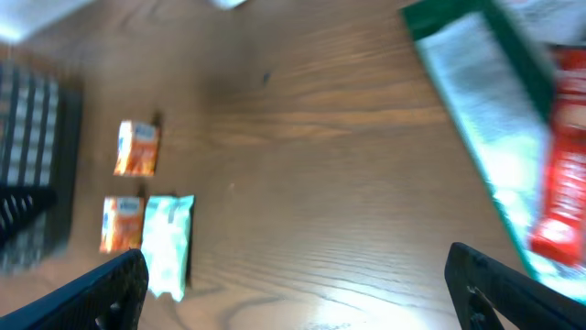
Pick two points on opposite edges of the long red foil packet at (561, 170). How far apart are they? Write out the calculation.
Real size ≈ 16.1 cm
Edge pixels: (554, 260), (572, 49)
Apparent size = √((572 − 554)² + (260 − 49)²) = 212 px
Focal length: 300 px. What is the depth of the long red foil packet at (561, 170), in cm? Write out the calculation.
Distance = focal length × real size / apparent size = 300 × 16.1 / 212 = 22.8 cm
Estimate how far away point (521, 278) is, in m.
0.069
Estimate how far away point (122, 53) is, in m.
0.544
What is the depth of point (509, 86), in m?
0.245
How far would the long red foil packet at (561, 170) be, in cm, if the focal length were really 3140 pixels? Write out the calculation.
Distance = focal length × real size / apparent size = 3140 × 16.1 / 212 = 238.5 cm
